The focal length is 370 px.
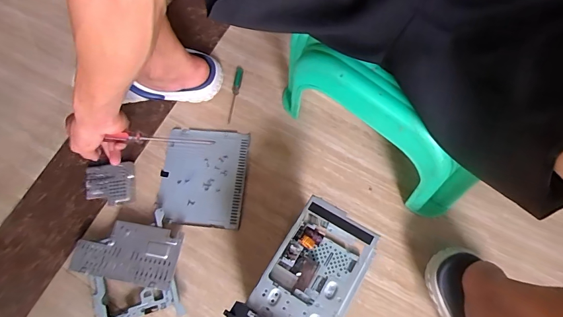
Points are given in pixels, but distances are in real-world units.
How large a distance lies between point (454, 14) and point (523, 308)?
1.018ft

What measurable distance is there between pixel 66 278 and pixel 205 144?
12.27 inches

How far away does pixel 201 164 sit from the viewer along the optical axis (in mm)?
666

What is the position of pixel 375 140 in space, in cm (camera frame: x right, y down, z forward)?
(16.8, -3.2, 66.2)

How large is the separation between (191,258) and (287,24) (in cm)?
39.7

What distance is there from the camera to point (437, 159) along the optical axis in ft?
1.469

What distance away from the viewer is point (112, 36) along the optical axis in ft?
1.211

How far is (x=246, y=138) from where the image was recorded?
0.675m

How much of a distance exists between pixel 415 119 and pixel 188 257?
413 mm

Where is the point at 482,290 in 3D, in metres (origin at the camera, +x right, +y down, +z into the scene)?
(0.252, 0.166, 0.465)

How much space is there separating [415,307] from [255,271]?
25.3 centimetres

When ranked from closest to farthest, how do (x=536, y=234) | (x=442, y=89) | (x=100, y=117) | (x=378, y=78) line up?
(x=442, y=89) → (x=378, y=78) → (x=100, y=117) → (x=536, y=234)

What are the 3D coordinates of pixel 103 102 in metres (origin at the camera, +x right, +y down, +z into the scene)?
(-0.229, -0.073, 0.477)

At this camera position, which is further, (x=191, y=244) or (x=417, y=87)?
(x=191, y=244)

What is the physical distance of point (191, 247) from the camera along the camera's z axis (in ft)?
2.016

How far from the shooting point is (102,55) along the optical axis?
1.285 ft

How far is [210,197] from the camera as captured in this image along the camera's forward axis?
2.111 ft

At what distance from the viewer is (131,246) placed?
591 mm

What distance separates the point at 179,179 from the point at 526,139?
0.519m

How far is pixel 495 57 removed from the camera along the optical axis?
315 millimetres

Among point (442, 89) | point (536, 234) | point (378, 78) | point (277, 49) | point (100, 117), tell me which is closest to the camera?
point (442, 89)

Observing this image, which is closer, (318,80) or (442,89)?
(442,89)

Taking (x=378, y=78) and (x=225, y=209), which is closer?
(x=378, y=78)
